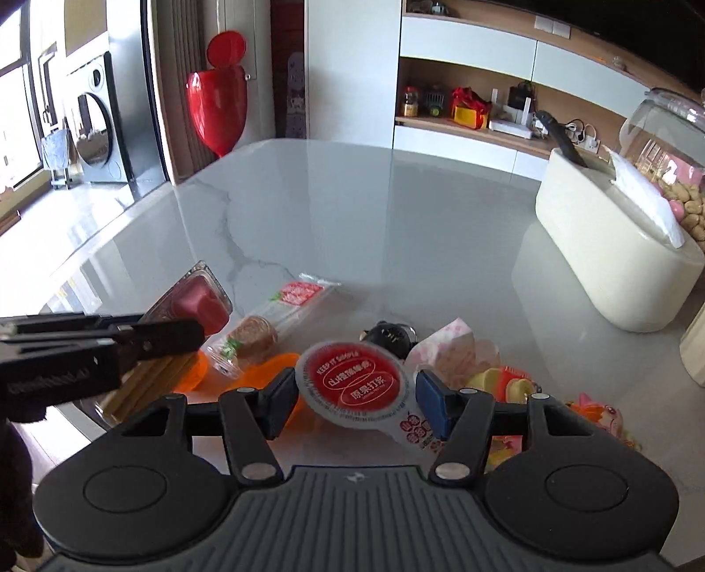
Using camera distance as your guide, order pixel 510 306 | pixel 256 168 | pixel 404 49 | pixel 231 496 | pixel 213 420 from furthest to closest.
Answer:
pixel 404 49 → pixel 256 168 → pixel 510 306 → pixel 213 420 → pixel 231 496

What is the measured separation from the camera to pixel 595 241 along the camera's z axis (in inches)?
10.37

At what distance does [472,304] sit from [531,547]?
281 millimetres

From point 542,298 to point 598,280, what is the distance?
0.067 m

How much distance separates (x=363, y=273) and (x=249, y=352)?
15.2 centimetres

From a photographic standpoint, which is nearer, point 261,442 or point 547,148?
point 261,442

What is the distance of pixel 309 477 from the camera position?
55 millimetres

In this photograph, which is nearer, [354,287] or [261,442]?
[261,442]

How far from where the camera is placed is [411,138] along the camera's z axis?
1202 millimetres

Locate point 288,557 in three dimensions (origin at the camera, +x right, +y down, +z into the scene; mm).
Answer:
(-10, 37, 35)

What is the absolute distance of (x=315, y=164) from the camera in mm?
527

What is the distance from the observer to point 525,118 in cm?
112.6

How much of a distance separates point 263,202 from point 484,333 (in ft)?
1.125

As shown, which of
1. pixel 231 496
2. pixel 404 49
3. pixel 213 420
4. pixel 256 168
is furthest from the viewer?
pixel 404 49

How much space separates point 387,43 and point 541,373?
1.275 metres

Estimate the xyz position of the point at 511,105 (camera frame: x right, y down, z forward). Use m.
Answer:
(0.673, -0.876, 1.115)

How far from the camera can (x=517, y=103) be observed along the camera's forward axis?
3.608 feet

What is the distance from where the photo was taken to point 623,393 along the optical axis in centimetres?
22.1

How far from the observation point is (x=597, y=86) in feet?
2.454

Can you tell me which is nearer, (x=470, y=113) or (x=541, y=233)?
(x=541, y=233)

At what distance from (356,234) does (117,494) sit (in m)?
0.360

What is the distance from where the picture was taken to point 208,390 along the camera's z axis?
21.1 cm

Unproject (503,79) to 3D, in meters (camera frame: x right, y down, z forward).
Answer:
(0.621, -0.960, 1.035)
